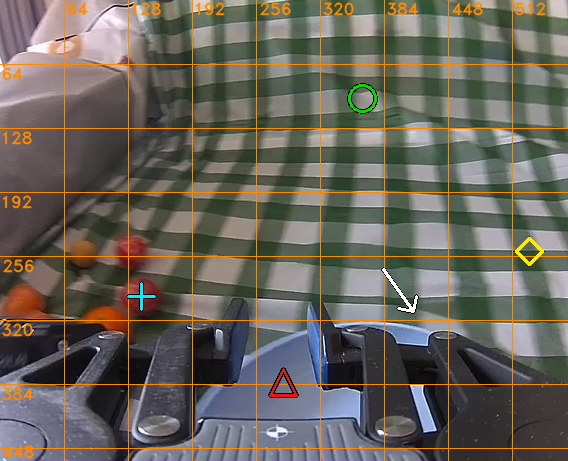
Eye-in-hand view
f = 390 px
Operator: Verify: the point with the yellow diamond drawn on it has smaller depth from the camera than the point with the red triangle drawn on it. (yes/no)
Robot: No
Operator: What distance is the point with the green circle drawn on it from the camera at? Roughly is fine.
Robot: 0.51 m
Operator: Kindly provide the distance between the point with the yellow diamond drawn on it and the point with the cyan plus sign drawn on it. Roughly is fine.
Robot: 0.34 m
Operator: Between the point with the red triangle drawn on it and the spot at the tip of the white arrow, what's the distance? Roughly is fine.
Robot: 0.11 m
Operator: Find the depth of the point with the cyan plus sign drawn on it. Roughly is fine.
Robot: 0.30 m
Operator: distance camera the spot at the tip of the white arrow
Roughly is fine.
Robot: 0.28 m
